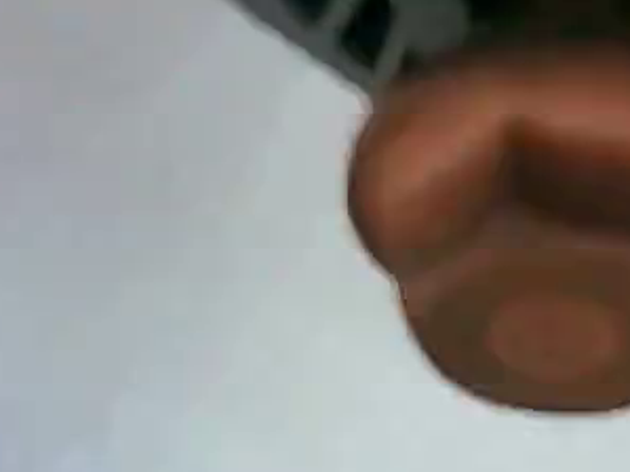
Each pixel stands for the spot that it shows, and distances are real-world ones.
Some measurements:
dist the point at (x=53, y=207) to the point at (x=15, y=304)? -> around 3 centimetres
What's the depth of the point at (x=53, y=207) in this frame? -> around 24 centimetres
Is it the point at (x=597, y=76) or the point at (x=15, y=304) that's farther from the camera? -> the point at (x=15, y=304)
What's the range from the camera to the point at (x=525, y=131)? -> around 7 centimetres
